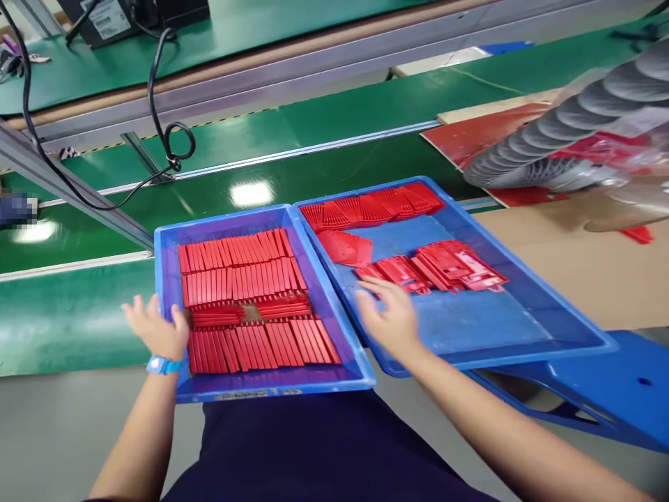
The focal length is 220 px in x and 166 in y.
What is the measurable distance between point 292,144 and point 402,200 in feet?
1.610

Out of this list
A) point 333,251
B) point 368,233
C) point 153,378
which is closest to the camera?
point 153,378

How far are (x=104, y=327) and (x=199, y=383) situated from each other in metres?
0.378

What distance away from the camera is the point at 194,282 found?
19.03 inches

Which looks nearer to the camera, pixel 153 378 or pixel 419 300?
pixel 153 378

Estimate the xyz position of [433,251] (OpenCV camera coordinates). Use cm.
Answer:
(21.6, -0.1, 72.7)

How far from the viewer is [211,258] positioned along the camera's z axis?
51.7cm

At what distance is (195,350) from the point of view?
0.421m

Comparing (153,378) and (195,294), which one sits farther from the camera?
(195,294)

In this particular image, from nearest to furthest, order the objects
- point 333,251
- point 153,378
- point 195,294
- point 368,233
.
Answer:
point 153,378 < point 195,294 < point 333,251 < point 368,233

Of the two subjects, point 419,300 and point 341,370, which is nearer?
point 341,370

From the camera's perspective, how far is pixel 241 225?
1.908 ft

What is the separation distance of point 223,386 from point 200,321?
6.81 inches

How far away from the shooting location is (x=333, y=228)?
26.23 inches

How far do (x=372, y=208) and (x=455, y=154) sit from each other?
438 mm

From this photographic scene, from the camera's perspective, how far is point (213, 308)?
475 millimetres

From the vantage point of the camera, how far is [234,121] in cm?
97.1

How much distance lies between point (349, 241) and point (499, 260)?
0.296m

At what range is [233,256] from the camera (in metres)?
0.535

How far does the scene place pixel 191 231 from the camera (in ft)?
1.697

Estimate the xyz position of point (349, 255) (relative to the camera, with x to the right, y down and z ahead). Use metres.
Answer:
(0.032, 0.015, 0.647)

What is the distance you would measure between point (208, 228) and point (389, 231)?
1.664 feet

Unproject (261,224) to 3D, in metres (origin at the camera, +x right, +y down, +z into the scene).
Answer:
(-0.186, -0.102, 0.611)
